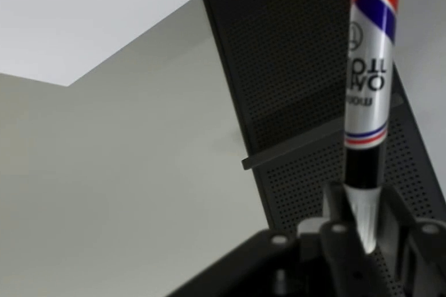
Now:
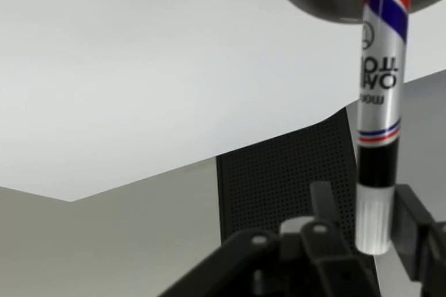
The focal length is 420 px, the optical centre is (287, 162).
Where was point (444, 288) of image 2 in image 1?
on the gripper
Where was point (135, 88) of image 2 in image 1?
out of view
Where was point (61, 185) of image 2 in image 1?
[49, 58]
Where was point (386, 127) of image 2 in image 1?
moved
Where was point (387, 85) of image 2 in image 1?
moved
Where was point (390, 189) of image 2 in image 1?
on the gripper
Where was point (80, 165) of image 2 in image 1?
[62, 22]
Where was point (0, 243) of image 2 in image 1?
[9, 176]
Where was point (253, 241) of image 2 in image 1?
on the gripper
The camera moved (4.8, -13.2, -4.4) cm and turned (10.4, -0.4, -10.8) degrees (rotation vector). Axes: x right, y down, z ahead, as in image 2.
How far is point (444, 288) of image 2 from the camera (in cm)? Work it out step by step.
In image 1: it moves with the camera, so can't triangulate
Estimated depth: about 11.1 cm
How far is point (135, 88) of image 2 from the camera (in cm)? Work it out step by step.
In image 1: out of view, so can't triangulate
Estimated depth: about 43.6 cm
